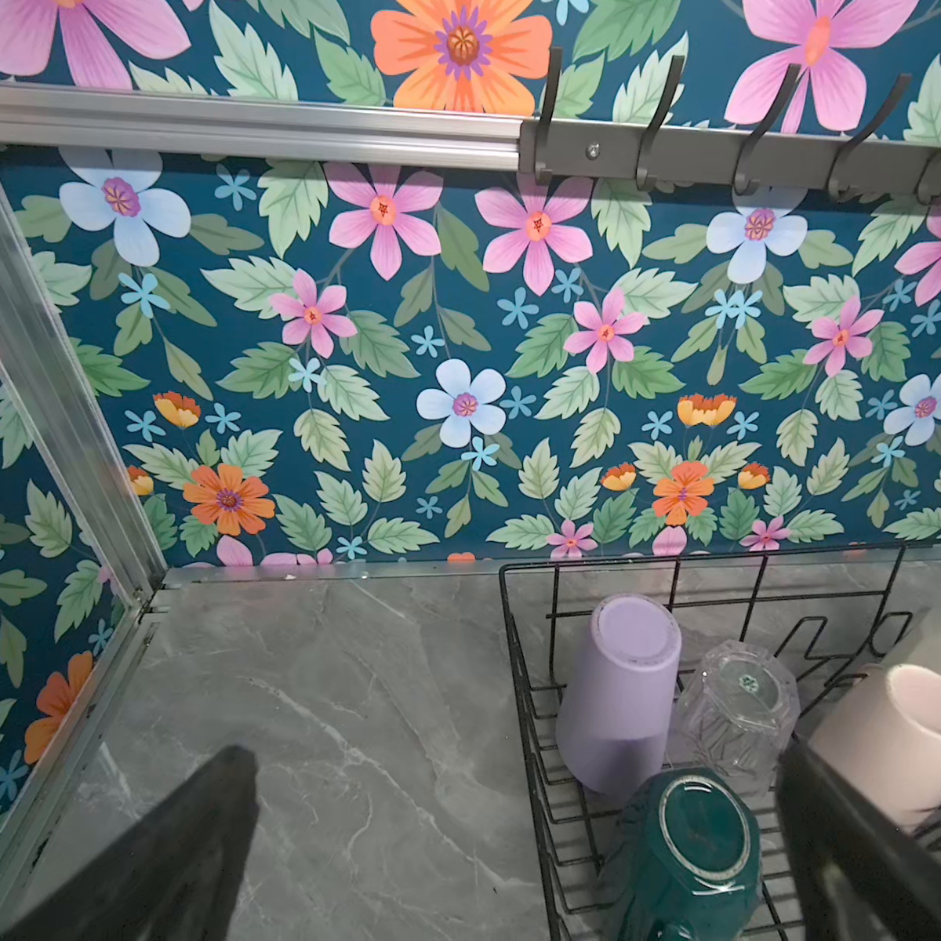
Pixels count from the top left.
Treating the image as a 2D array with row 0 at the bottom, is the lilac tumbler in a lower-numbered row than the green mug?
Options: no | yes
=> no
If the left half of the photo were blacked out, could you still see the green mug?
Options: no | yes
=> yes
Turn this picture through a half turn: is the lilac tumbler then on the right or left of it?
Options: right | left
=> left
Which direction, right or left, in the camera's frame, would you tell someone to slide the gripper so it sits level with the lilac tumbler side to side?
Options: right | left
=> right
